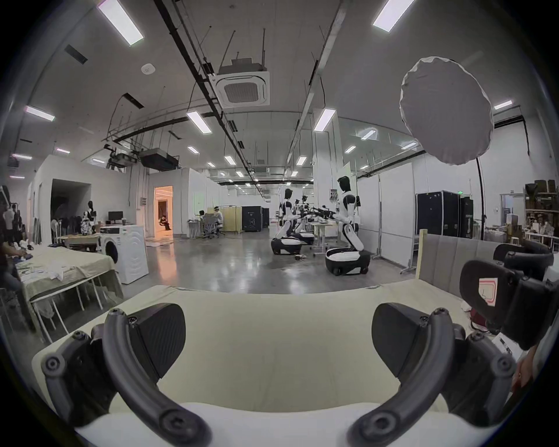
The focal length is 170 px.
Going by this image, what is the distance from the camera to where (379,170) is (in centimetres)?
826.7

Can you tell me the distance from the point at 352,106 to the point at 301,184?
4627mm

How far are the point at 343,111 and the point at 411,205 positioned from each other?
17.605ft

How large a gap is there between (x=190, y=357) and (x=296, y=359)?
36.8 cm

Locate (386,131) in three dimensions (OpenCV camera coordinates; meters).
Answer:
(5.179, -4.493, 6.143)

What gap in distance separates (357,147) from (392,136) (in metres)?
2.018

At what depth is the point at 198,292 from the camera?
931 mm

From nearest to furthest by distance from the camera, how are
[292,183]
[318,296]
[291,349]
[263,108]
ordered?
1. [291,349]
2. [318,296]
3. [263,108]
4. [292,183]

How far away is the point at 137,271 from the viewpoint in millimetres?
1860

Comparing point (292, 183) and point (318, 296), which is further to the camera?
point (292, 183)

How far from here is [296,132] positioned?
588.1cm

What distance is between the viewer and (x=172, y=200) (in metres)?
6.210

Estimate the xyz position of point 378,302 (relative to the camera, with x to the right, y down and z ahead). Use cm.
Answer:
(55.3, 43.9, 75.5)

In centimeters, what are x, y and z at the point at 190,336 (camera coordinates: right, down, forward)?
(-36.4, 46.1, 50.9)

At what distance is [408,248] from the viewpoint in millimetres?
2163

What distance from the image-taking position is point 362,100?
4.397 metres

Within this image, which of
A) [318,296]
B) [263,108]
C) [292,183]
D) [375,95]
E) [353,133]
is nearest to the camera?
[318,296]

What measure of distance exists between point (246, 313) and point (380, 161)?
34.193ft

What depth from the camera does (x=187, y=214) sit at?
6.266m

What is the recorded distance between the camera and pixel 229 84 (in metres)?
2.135

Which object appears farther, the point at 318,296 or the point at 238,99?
the point at 238,99

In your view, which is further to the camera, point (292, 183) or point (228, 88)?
point (292, 183)

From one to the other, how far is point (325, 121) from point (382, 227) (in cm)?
301.5
